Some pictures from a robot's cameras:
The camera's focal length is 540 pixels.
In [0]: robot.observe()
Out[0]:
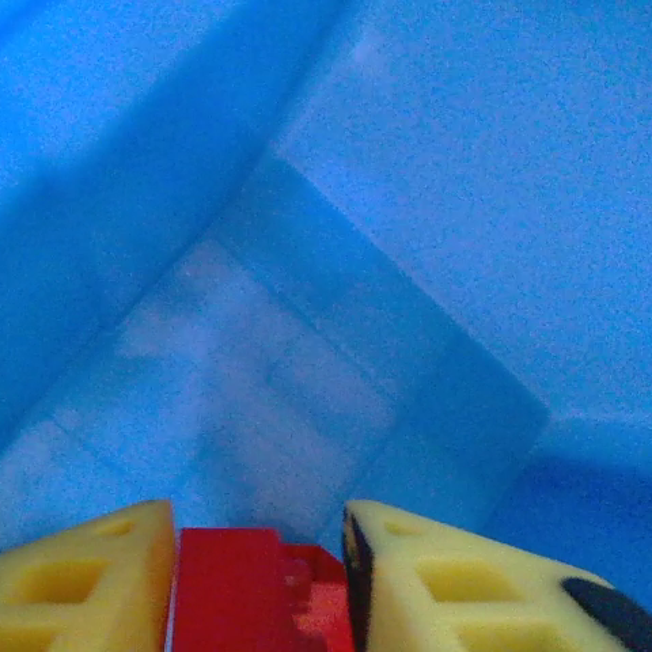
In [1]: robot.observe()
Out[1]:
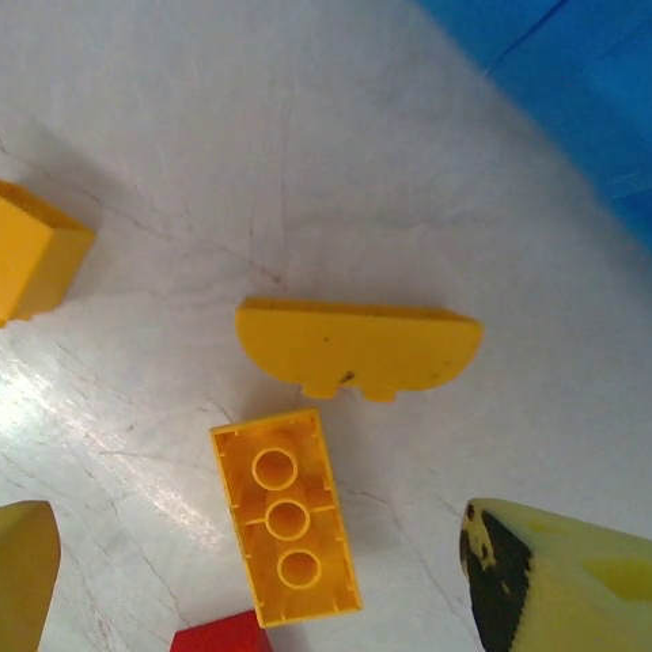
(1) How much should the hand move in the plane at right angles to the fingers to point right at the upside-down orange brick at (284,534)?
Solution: right: 0.8 cm, then down: 5.1 cm
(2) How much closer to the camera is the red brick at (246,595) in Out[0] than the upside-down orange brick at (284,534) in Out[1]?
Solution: 7.9 cm
